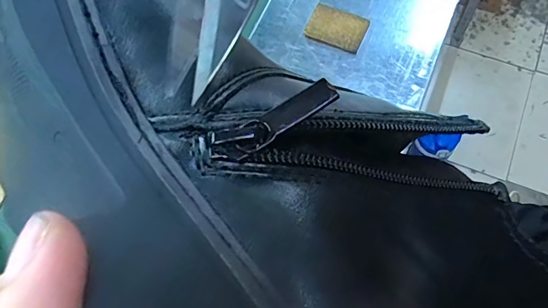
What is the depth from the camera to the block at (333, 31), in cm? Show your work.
Edge pixels: (309, 19), (363, 37)
Actual span parallel to the image plane ≈ 7.3 cm
Apparent span = √((363 − 309)² + (37 − 19)²) = 57 px
Focal length ≈ 430 px
Distance from the camera = focal length × actual span / apparent span = 430 × 7.3 / 57 = 55.1 cm
